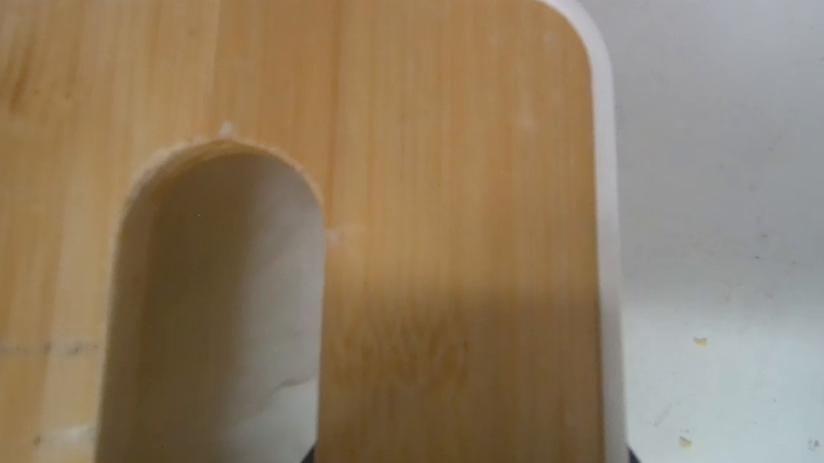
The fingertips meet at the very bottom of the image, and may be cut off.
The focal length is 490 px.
how much do we translate the arm in the plane perpendicular to the gripper's axis to target the bamboo-lidded tissue box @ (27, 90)
1) left by 7.2cm and up by 6.5cm 2) left by 7.2cm and down by 6.5cm 3) right by 7.2cm and up by 6.5cm 4) right by 7.2cm and down by 6.5cm
=> 1) left by 7.2cm and up by 6.5cm
How much does the wrist need to advance for the fingertips to be even with the bamboo-lidded tissue box in centimetres?
=> 1.3cm
